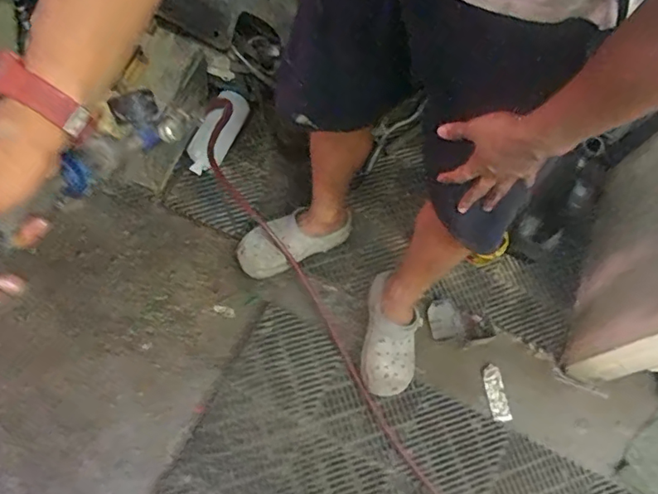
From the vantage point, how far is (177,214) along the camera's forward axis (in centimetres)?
122.3

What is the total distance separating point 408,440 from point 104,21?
0.974 meters

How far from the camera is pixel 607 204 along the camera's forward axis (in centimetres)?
124.2

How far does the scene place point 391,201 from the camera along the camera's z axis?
4.269 feet

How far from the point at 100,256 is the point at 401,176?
72.4cm

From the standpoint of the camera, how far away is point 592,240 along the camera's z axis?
1265 millimetres

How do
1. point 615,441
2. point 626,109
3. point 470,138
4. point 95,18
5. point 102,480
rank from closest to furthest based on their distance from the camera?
1. point 95,18
2. point 626,109
3. point 470,138
4. point 102,480
5. point 615,441

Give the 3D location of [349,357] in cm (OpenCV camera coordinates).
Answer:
(4.4, 23.9, 113.8)

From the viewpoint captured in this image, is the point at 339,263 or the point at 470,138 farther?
the point at 339,263

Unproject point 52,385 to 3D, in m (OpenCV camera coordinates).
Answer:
(-0.548, 0.274, 1.037)

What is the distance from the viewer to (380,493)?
104.9 cm

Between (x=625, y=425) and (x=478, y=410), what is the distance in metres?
0.328

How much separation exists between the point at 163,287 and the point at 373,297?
458mm

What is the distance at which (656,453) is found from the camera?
113.9 centimetres

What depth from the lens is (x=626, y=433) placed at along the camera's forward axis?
1.148m

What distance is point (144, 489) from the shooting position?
3.228 feet

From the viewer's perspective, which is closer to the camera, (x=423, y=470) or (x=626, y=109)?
(x=626, y=109)

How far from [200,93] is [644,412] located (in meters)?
1.224

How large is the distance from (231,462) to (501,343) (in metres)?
0.650

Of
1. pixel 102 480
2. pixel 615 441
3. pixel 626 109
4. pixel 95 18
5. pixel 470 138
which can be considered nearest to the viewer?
pixel 95 18

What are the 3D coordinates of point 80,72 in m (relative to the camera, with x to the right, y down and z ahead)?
(-0.169, -0.119, 0.366)

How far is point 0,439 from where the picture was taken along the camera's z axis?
973 mm

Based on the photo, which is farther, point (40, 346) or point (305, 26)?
point (40, 346)
